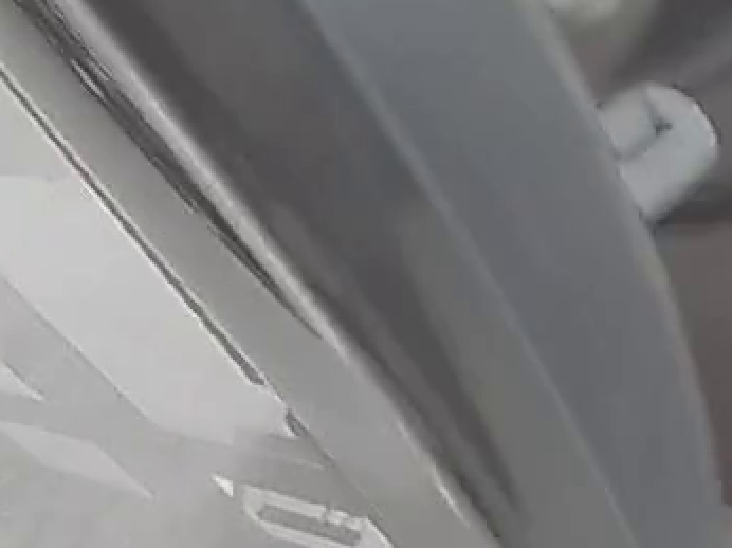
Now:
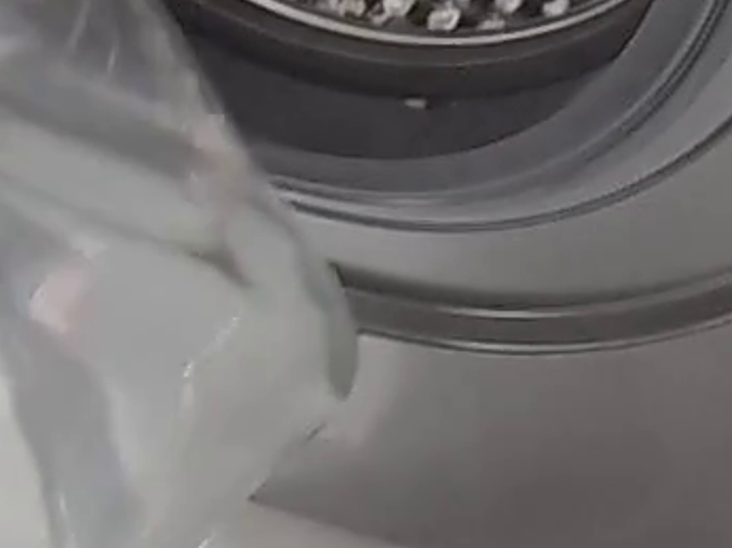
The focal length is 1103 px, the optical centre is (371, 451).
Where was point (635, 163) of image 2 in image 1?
[723, 50]
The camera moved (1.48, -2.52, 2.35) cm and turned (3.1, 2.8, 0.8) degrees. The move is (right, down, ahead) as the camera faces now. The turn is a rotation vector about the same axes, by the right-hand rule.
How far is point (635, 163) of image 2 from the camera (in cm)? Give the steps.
Same point in image 1: (723, 50)
Lens distortion: too large to triangulate
Depth by eye ≈ 31.3 cm
